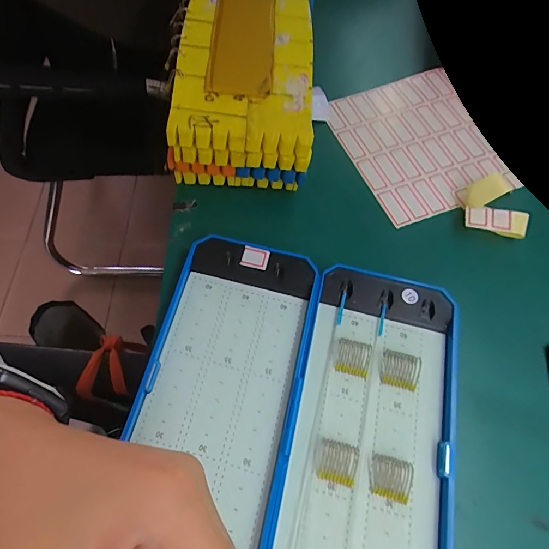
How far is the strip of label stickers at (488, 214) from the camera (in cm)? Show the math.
Edges: (464, 215), (529, 215)
Real size ≈ 4.7 cm
Apparent size = 529 - 464 = 65 px
Focal length ≈ 380 px
Depth = focal length * real size / apparent size = 380 * 4.7 / 65 = 27.5 cm
